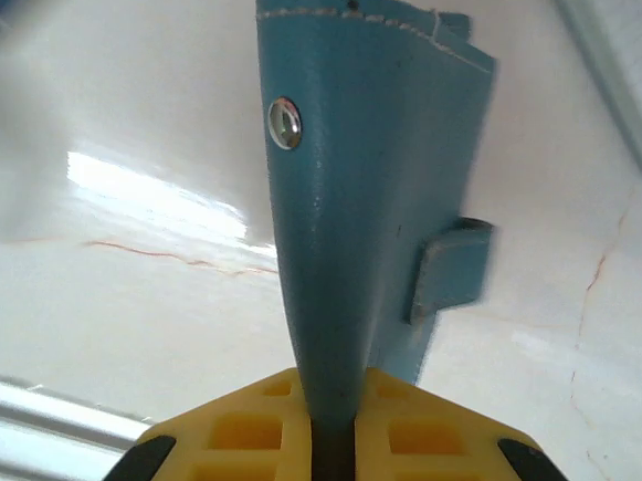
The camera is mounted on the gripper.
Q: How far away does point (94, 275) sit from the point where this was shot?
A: approx. 14.5 cm
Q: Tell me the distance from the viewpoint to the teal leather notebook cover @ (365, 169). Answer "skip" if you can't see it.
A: approx. 5.6 cm
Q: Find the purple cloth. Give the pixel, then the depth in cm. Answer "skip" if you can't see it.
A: skip
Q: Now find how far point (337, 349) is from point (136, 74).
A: approx. 10.2 cm
